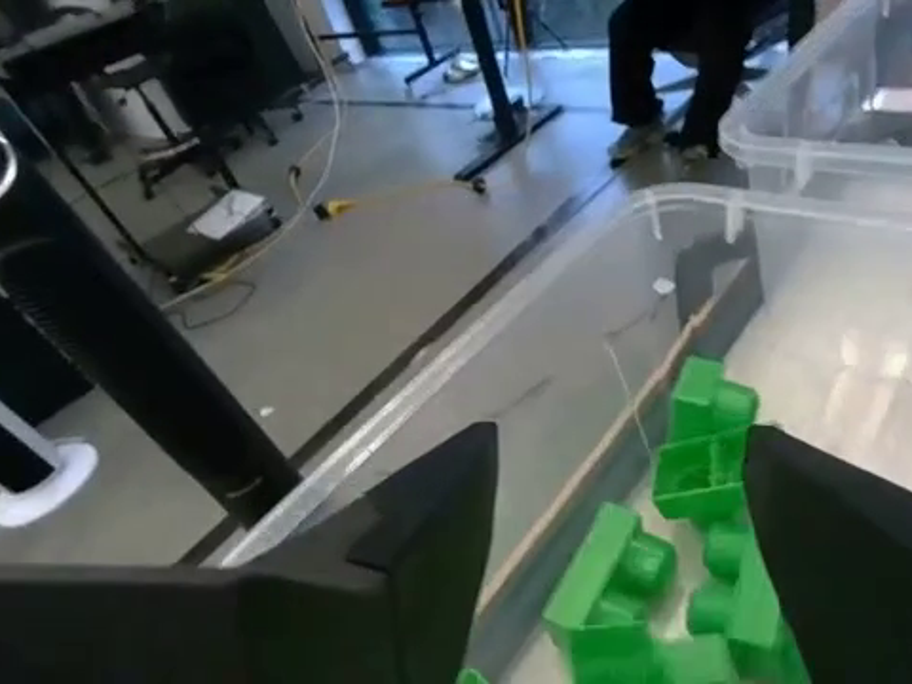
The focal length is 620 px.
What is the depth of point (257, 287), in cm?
246.0
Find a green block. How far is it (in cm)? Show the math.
Pixel: (717, 405)
Opposite edges: (671, 399), (757, 399)
Apparent size = 757 - 671 = 86 px
Physical size ≈ 4.0 cm
Distance = focal length · physical size / apparent size = 620 · 4.0 / 86 = 28.8 cm
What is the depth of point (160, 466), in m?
1.75
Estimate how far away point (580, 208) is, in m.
2.30
